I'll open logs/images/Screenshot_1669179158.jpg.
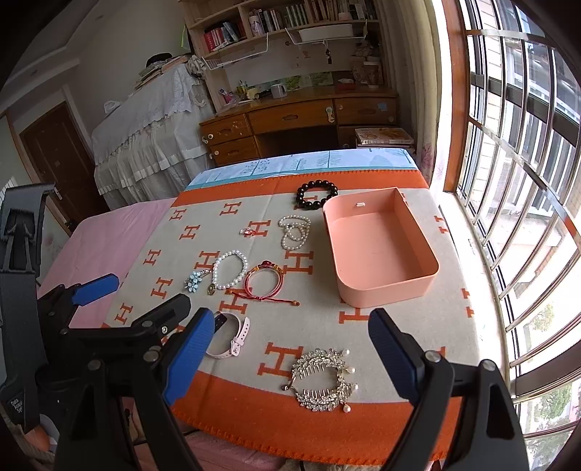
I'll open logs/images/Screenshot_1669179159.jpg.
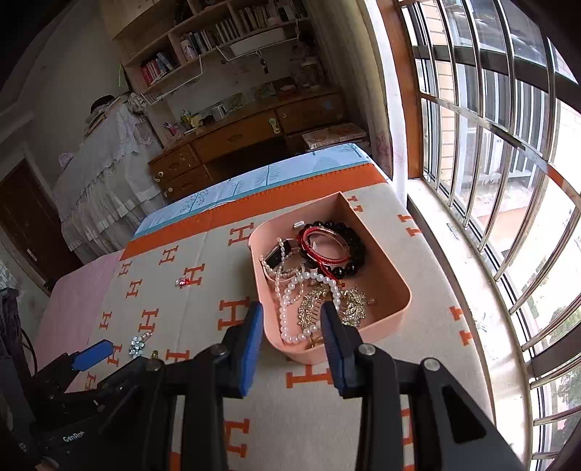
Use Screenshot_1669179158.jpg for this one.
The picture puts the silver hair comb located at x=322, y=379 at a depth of 21.7 cm.
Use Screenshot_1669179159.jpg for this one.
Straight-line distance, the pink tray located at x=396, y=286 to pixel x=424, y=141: 85.4 cm.
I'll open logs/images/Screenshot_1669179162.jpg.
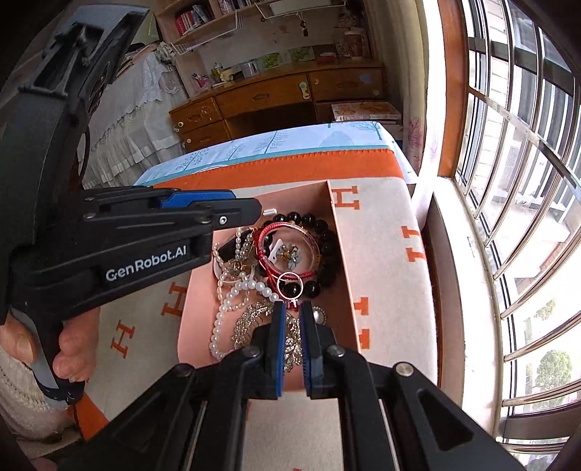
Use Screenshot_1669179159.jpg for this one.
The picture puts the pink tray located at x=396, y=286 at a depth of 19.0 cm.
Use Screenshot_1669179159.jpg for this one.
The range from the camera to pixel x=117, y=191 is 111.7 cm.
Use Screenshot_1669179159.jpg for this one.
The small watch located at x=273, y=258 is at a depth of 27.8 cm.
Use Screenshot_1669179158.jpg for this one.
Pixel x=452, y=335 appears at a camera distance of 20.3 cm.
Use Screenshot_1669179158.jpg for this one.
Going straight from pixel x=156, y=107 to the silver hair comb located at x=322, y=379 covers 180.5 cm.
